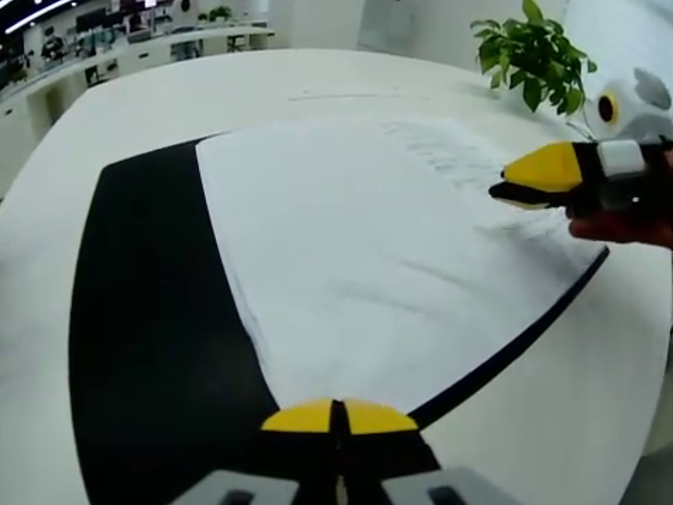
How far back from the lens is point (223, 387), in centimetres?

It's roughly 12.0 centimetres from the lens.

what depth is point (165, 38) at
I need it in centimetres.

171.3 centimetres or so.

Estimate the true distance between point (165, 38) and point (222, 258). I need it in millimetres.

Just about 2753 millimetres.

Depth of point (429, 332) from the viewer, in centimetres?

I'd say 14.7 centimetres.

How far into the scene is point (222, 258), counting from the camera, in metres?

Somewhere near 0.172 metres.

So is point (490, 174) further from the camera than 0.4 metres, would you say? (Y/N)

N

